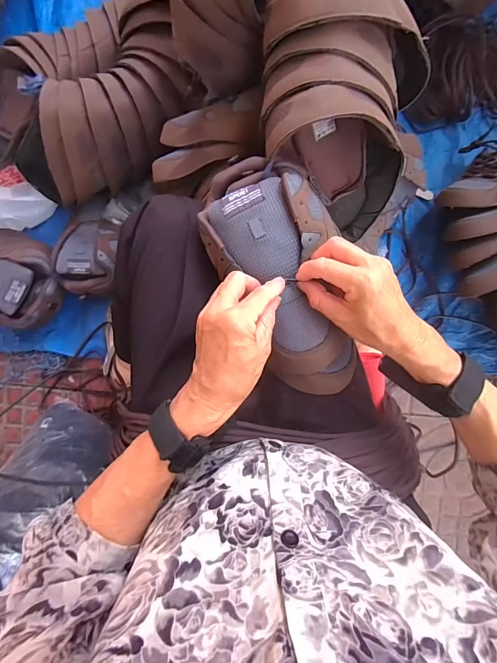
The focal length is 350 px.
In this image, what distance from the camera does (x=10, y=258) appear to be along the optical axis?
0.618 m

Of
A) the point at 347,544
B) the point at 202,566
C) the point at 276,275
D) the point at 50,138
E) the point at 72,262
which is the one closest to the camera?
the point at 202,566

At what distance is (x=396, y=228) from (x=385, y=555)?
0.616 meters

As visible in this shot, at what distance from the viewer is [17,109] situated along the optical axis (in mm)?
623

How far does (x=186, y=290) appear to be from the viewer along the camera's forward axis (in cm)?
35.0

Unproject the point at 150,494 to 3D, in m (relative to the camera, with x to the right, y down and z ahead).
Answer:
(-0.075, 0.122, 0.285)

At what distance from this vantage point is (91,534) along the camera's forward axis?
27.1 cm

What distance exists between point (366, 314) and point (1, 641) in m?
0.327

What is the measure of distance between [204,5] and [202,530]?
499 mm

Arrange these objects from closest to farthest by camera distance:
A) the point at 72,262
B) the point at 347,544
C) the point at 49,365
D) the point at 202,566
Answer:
the point at 202,566, the point at 347,544, the point at 72,262, the point at 49,365

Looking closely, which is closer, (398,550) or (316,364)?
(398,550)

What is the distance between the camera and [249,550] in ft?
0.832

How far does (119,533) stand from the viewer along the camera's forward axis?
281mm

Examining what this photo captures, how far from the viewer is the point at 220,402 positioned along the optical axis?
28.3 cm

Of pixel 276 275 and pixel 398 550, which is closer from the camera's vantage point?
pixel 398 550

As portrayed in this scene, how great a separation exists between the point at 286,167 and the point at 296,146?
0.164 ft

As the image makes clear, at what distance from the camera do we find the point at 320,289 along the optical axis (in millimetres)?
311

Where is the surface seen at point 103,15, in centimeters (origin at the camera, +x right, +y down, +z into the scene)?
(-25.0, -54.9, 55.6)

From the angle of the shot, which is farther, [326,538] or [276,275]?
[276,275]

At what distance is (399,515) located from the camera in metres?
0.268

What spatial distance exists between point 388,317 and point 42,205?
71.0 centimetres

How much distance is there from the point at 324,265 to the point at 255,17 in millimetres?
286

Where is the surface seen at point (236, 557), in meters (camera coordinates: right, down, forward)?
(-0.007, 0.146, 0.247)
